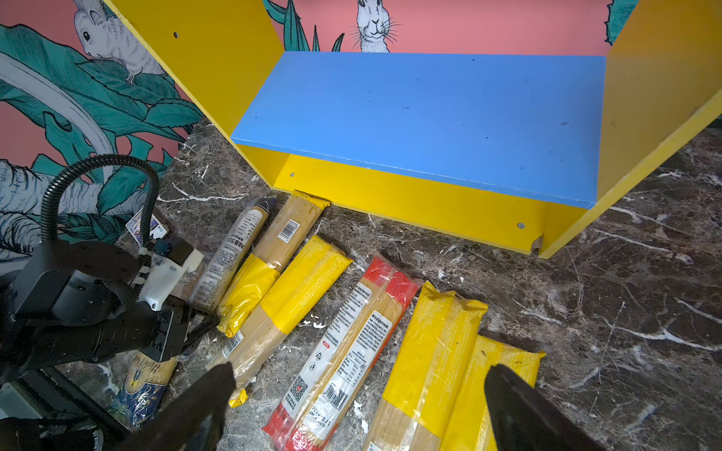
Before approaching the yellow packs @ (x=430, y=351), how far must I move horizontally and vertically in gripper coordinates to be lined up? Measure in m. Move 0.092 m right and 0.188 m down.
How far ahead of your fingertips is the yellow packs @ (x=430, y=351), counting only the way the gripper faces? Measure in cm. 16.6 cm ahead.
